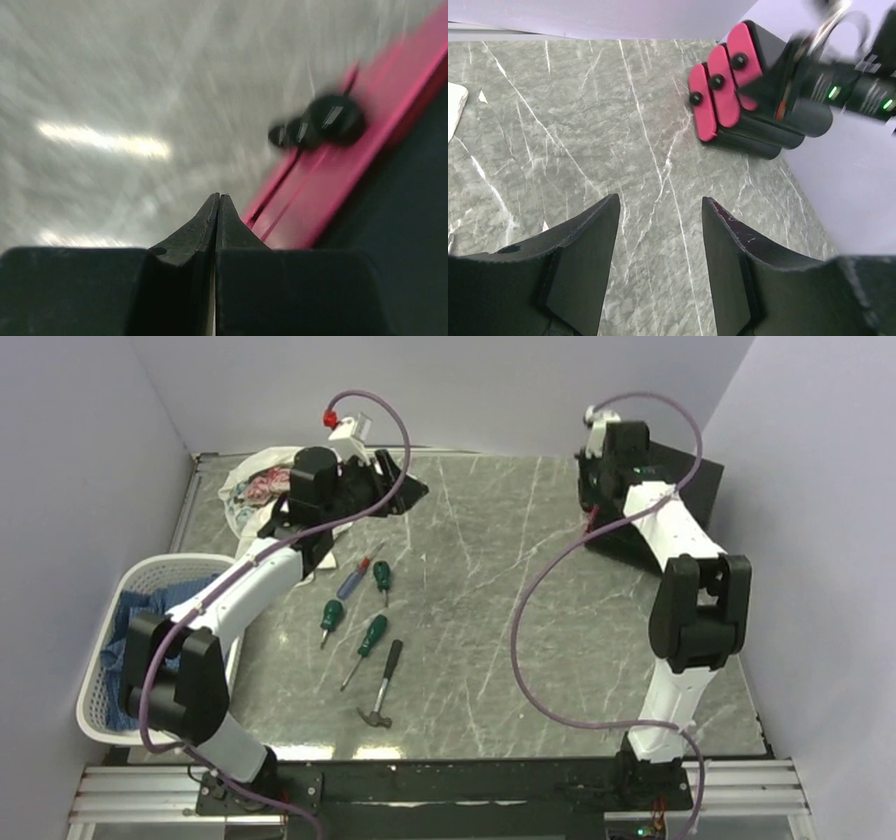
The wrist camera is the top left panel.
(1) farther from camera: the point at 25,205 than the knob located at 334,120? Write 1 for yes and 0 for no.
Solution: 1
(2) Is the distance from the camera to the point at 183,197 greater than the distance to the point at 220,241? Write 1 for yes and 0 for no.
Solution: 1
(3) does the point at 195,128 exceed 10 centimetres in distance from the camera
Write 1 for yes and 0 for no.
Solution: 1
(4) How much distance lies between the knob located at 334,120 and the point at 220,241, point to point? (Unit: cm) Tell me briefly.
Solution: 13.8 centimetres
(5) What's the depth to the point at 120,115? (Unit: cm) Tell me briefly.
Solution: Roughly 28.8 centimetres.
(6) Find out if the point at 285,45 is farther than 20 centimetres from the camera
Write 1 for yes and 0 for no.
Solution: 1
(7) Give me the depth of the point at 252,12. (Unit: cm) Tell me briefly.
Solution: Maybe 28.6 centimetres.
